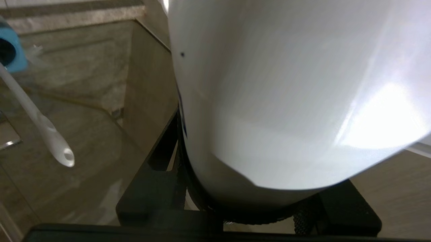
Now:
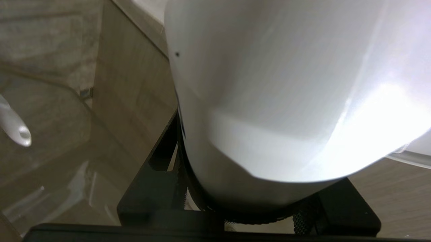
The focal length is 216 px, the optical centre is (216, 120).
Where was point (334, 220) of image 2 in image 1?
on the gripper
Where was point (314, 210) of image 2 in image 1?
on the gripper
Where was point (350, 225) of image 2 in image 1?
on the gripper
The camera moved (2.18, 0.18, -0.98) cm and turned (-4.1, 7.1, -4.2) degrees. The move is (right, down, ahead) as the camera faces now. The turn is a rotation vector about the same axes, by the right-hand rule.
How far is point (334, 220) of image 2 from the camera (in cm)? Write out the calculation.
Same point in image 1: it moves with the camera, so can't triangulate
Depth by eye: about 6.8 cm
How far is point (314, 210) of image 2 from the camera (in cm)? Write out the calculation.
Same point in image 1: it moves with the camera, so can't triangulate
Depth by eye: about 7.6 cm
